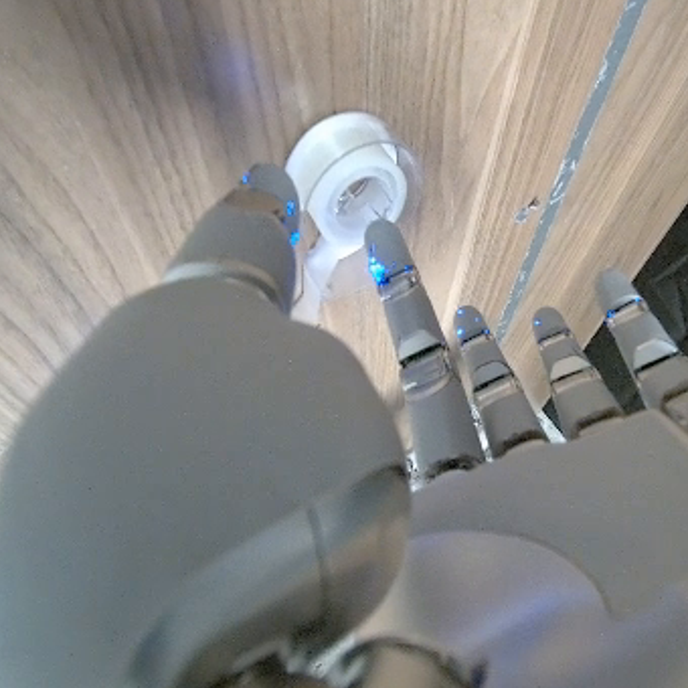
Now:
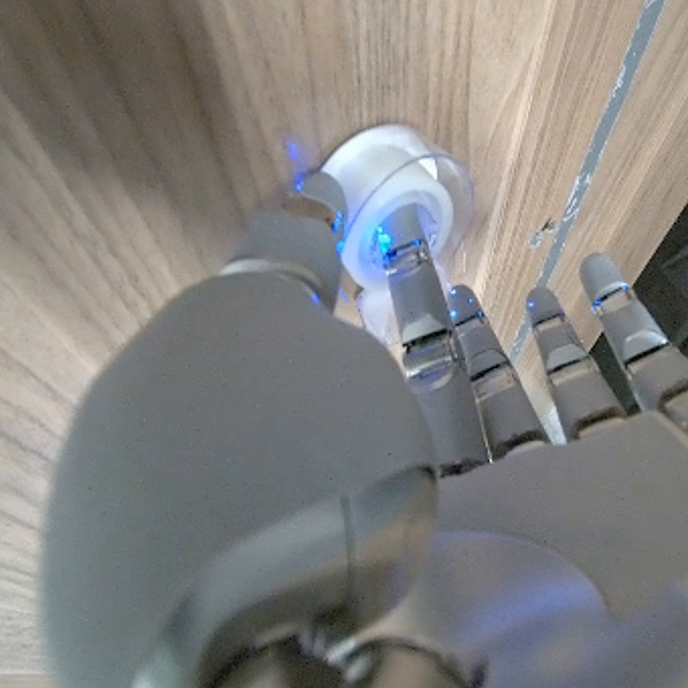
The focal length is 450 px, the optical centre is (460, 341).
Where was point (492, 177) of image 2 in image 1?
[482, 138]
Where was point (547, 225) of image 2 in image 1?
[533, 202]
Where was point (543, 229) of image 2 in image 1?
[529, 206]
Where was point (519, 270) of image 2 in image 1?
[505, 244]
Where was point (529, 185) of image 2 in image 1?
[516, 156]
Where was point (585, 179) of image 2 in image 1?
[571, 164]
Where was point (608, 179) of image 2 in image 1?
[593, 171]
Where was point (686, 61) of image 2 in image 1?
[668, 70]
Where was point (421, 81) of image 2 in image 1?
[421, 33]
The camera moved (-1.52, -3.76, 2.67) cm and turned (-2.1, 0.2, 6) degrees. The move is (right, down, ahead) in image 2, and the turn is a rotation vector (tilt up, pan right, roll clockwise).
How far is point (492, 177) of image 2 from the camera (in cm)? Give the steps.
Same point in image 1: (482, 138)
Lens distortion: small, but non-square pixels can throw off triangulation
Estimated depth ≈ 20.8 cm
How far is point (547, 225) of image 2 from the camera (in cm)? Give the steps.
Same point in image 1: (533, 202)
Lens distortion: small, but non-square pixels can throw off triangulation
Estimated depth ≈ 28.4 cm
